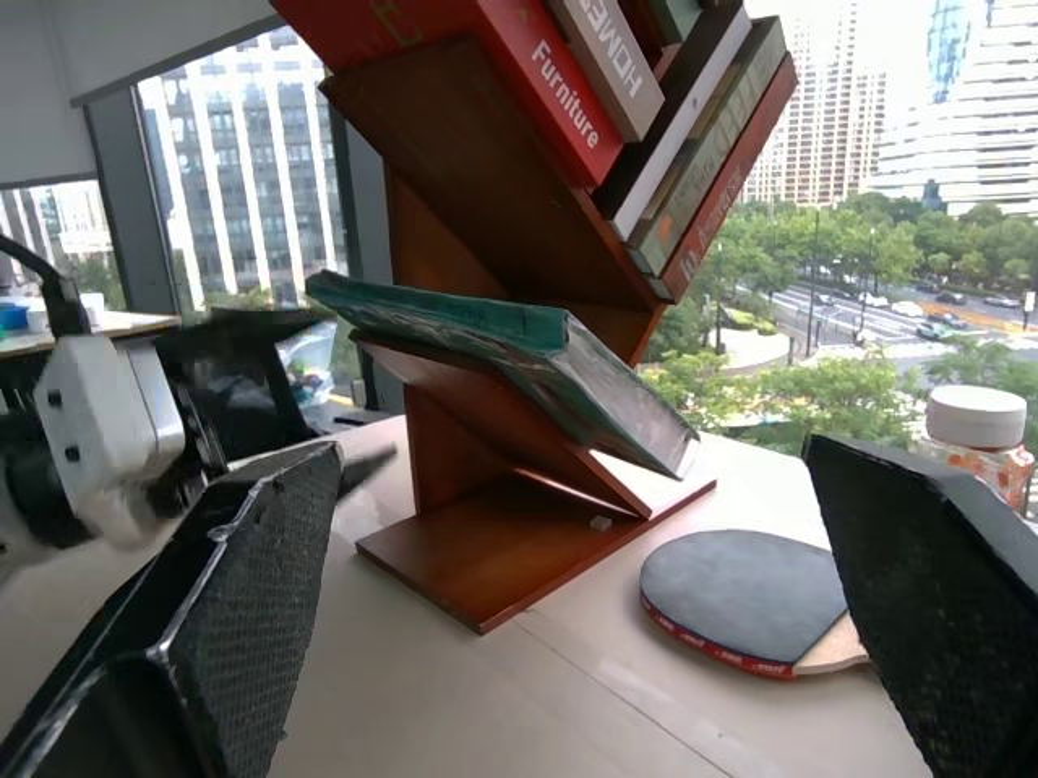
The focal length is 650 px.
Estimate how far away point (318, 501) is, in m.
0.092
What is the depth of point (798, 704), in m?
0.323
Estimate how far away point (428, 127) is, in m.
0.400
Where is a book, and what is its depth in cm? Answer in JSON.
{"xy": [519, 349], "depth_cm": 29.1}
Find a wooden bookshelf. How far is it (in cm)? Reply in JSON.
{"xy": [485, 472], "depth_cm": 56.9}
